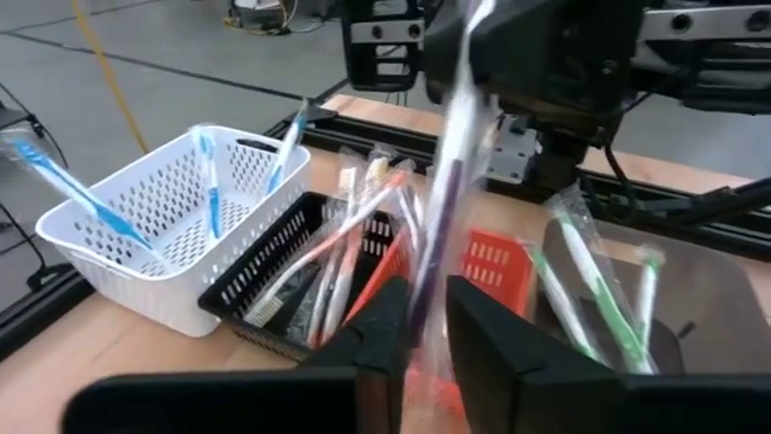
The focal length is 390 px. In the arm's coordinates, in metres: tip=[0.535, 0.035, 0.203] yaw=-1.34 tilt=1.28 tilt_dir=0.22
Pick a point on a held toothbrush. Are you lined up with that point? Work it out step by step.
Held toothbrush: pixel (448, 181)
Spot straight below the gripper: (424, 288)
Error right in the image ≈ 0.005 m
Error up in the image ≈ 0.012 m
Image right, in the arm's axes = (cos(yaw), sin(yaw)) = (cos(-1.34), sin(-1.34)) = (0.229, -0.973)
Image up, in the arm's axes = (-sin(yaw), cos(yaw)) = (0.973, 0.229)
Move = error right × image right + error up × image up = 0.005 × (0.229, -0.973) + 0.012 × (0.973, 0.229) = (0.013, -0.002) m
New position = tip + move = (0.535, 0.035) + (0.013, -0.002) = (0.548, 0.033) m
Length of the move = √(0.013² + (-0.002)²) = 0.013 m
Lined up (within 0.02 m)? 0.013 < 0.02, so yes
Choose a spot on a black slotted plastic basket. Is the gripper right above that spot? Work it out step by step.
Black slotted plastic basket: pixel (289, 283)
Spot straight below the gripper: (424, 288)
Error right in the image ≈ -0.086 m
Error up in the image ≈ 0.151 m
Image right, in the arm's axes = (cos(yaw), sin(yaw)) = (cos(-1.34), sin(-1.34)) = (0.229, -0.973)
Image up, in the arm's axes = (-sin(yaw), cos(yaw)) = (0.973, 0.229)
Move = error right × image right + error up × image up = -0.086 × (0.229, -0.973) + 0.151 × (0.973, 0.229) = (0.127, 0.118) m
New position = tip + move = (0.535, 0.035) + (0.127, 0.118) = (0.662, 0.153) m
Length of the move = √(0.127² + 0.118²) = 0.173 m
Lined up (within 0.02 m)? 0.173 ≥ 0.02, so no
